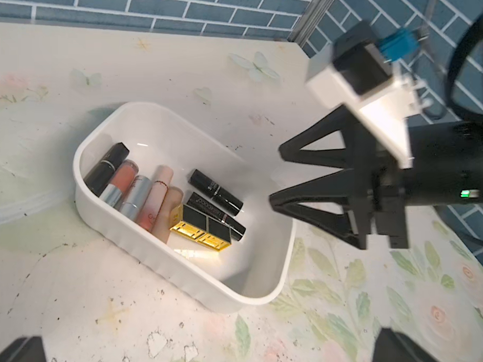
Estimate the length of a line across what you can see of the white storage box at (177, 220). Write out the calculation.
Actual size ~ 16.3 cm
Edges: (147, 265), (227, 148)
Apparent size = sqrt((227 - 147)**2 + (265 - 148)**2) = 142 px
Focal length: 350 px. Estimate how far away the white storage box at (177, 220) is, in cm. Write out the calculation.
Depth = focal length * actual size / apparent size = 350 * 16.3 / 142 = 40.2 cm
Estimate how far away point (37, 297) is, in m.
0.319
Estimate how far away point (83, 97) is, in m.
0.483
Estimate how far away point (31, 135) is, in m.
0.414
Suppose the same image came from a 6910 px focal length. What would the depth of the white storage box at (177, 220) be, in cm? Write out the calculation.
Depth = focal length * actual size / apparent size = 6910 * 16.3 / 142 = 793.2 cm
